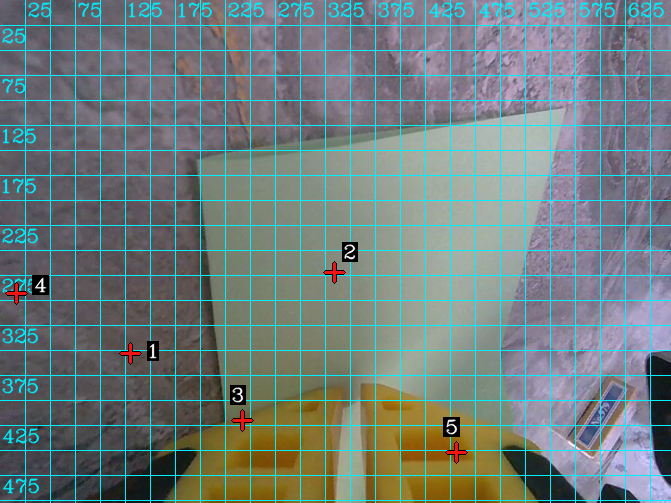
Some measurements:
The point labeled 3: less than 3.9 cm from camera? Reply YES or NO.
NO
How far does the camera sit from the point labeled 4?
Roughly 4.5 cm from the viewpoint.
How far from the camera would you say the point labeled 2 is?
Its depth is about 7.5 cm.
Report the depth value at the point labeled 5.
I'd estimate 6.8 cm.
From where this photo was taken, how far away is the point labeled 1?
Roughly 5.7 cm.
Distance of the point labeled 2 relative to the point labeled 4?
About 4.6 cm apart.
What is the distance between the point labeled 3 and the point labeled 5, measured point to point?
I'd say 3.7 cm.
